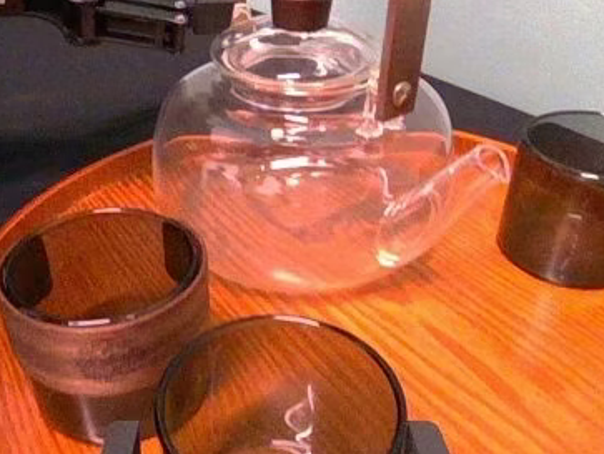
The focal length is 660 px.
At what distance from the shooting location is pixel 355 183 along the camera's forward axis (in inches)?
10.48

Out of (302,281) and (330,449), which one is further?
(302,281)

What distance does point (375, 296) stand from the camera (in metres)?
0.303

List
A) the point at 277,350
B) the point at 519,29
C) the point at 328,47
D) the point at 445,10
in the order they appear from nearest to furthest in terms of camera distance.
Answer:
the point at 277,350, the point at 328,47, the point at 519,29, the point at 445,10

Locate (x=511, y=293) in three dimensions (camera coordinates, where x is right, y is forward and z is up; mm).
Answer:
(96, 308, -31)

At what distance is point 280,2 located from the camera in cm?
27.8

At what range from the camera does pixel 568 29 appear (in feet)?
1.510

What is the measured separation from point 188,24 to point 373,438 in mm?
206

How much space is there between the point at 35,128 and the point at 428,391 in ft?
1.068

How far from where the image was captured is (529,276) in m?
0.319

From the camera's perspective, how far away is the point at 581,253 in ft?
1.002

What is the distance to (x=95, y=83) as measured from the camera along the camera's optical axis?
0.511 m

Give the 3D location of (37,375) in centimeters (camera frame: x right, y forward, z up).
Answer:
(-8.6, 20.5, -4.8)

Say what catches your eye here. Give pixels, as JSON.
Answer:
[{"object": "smoky glass", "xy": [280, 393]}]

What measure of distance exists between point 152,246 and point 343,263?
0.262 feet

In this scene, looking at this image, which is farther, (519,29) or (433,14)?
(433,14)

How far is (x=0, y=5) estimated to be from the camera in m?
0.289

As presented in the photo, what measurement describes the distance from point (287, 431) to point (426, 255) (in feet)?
0.503
